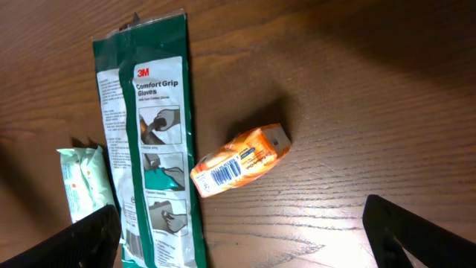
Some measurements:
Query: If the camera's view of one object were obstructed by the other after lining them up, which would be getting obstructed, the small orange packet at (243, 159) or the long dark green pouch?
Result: the long dark green pouch
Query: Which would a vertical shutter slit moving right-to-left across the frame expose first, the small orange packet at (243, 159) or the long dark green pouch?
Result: the small orange packet
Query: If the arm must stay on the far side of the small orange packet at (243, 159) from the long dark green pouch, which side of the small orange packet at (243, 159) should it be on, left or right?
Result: right
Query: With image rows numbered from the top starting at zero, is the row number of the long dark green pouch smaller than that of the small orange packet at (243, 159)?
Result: yes
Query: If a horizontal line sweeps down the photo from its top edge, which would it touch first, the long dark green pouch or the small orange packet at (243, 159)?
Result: the long dark green pouch
